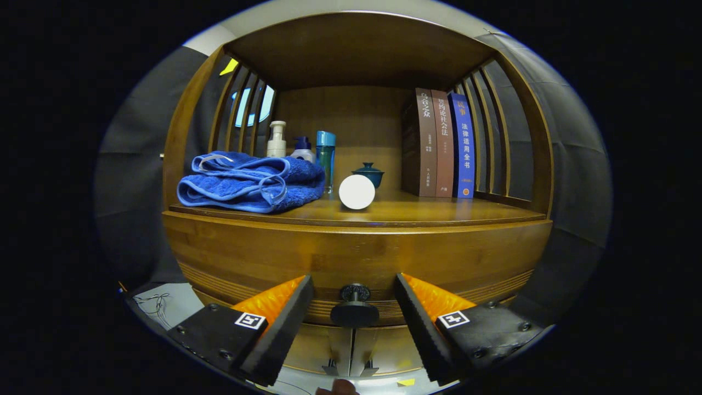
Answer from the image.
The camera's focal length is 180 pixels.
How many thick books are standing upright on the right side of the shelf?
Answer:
There are three thick books standing there.
Is the spot at <354, 307> nearer to the camera than the shut-looking drawer at <356, 252>, or the other way round?
Answer:
Of the two, the shut-looking drawer at <356, 252> and the spot at <354, 307>, the one nearest the camera is the spot at <354, 307>.
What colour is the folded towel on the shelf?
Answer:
The folded towel is blue.
Guess how far the surface at <418, 219> is from the lens. A rough figure will do.
Answer:
The surface at <418, 219> has a depth from the camera of 15 centimeters.
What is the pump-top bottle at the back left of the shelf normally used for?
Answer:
It is normally used for dispensing a liquid such as soap or lotion.
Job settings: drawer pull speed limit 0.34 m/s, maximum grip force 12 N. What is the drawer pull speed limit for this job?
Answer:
0.34 m/s
